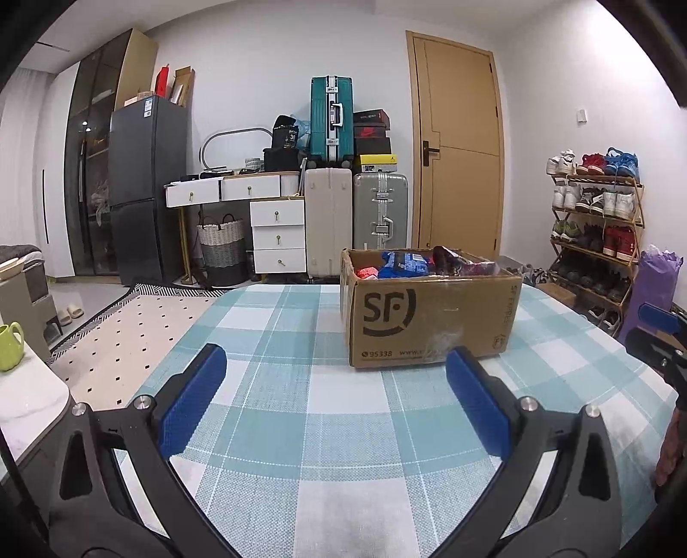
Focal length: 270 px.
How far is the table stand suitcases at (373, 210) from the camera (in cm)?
221.9
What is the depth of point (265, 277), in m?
2.284
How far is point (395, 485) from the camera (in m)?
0.172
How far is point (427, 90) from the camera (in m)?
2.441
